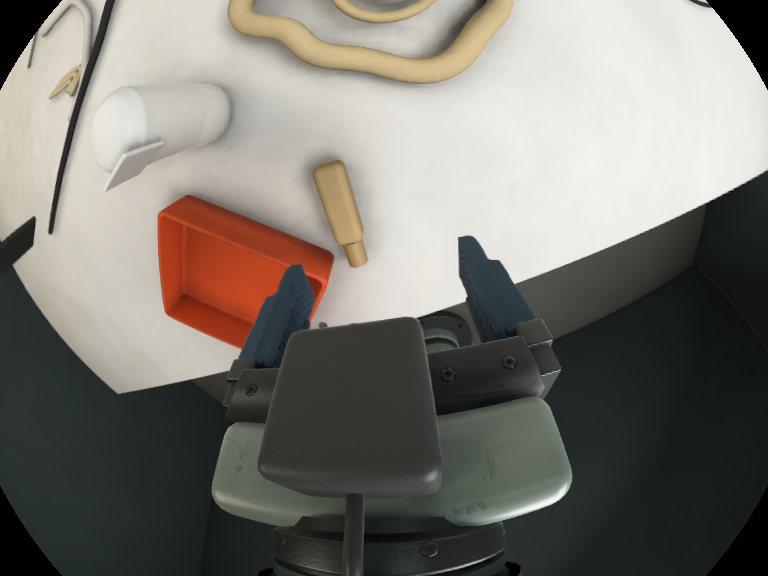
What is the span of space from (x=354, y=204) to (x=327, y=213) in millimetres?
29

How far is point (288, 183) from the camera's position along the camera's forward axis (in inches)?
10.14

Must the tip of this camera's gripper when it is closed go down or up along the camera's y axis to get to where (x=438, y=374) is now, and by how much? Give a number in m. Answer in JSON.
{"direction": "down", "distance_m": 0.035}

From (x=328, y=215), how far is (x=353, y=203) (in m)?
0.028

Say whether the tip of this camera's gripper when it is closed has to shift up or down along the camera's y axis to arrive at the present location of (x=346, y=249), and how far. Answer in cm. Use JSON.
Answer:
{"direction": "up", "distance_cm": 3.1}

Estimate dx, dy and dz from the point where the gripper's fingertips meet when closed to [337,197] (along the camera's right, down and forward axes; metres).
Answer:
(-0.044, -0.077, 0.083)

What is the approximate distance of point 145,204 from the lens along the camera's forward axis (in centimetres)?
24.8

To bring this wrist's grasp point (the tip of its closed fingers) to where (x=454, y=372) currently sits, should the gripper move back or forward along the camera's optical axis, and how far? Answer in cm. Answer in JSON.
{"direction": "back", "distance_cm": 9.2}

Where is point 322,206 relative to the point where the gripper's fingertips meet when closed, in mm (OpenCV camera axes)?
(-67, -80, 119)

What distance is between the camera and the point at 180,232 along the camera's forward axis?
0.877 feet

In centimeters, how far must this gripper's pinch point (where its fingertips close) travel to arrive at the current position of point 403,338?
10.9

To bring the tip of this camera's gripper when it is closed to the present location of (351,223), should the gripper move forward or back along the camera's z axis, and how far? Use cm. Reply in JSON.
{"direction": "forward", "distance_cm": 10.1}

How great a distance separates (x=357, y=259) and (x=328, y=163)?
110mm

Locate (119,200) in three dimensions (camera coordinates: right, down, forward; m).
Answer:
(-0.408, -0.135, 0.235)

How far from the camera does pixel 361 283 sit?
34.2cm

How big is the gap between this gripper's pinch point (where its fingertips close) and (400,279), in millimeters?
183

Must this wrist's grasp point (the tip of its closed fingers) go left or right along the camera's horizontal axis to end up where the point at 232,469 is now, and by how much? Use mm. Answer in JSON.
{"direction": "left", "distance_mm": 39}

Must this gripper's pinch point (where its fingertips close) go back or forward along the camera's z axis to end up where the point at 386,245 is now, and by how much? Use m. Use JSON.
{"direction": "forward", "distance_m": 0.151}

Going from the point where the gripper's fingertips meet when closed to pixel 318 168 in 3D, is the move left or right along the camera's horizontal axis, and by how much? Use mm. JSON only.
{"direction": "left", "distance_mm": 61}

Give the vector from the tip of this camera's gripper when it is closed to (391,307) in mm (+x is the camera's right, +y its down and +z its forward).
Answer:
(12, 39, 211)
